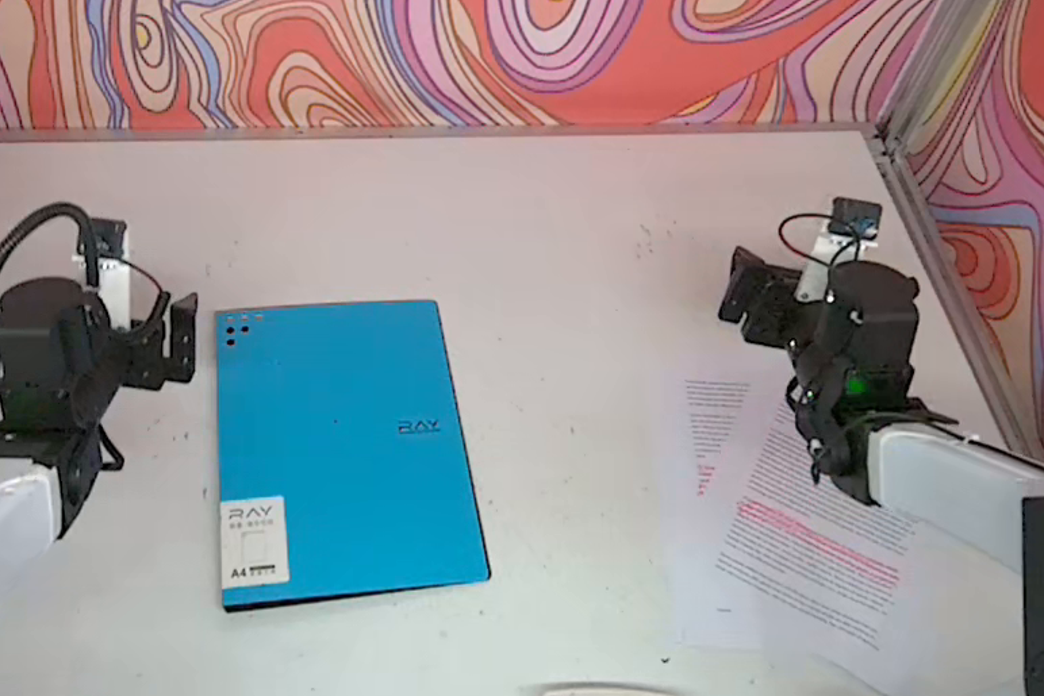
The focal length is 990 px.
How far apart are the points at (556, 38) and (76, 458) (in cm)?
76.9
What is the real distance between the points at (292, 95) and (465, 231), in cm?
28.7
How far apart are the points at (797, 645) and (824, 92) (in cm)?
69.6
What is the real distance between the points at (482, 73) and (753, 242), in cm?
37.8
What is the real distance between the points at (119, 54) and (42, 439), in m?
0.64
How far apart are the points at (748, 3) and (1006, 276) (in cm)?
40.9
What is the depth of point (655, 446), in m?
0.95
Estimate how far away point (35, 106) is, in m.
1.24
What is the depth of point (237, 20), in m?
1.16
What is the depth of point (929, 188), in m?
1.24
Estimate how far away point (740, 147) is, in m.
1.27
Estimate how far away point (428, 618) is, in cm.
86.6
